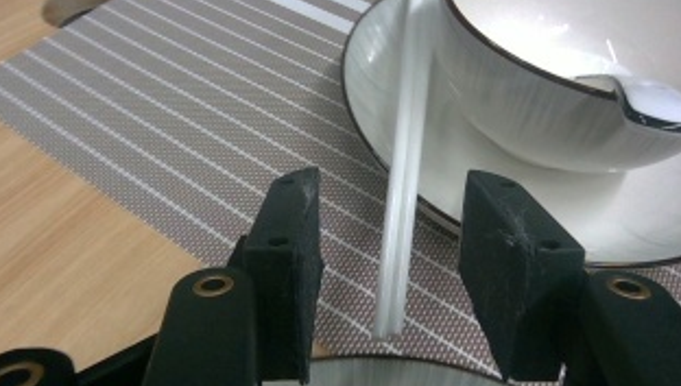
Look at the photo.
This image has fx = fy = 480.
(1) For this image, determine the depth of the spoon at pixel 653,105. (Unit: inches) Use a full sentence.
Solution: The spoon at pixel 653,105 sits 4.3 inches from the camera.
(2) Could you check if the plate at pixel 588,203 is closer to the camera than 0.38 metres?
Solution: yes
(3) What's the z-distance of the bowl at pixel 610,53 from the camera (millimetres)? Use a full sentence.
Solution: The bowl at pixel 610,53 has a depth from the camera of 203 millimetres.
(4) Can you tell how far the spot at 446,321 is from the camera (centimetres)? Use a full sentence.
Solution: The camera is separated from the spot at 446,321 by 16.9 centimetres.
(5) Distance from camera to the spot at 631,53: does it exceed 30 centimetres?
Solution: no
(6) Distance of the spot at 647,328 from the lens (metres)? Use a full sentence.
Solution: From the viewpoint of this photo, the spot at 647,328 is 0.062 metres away.
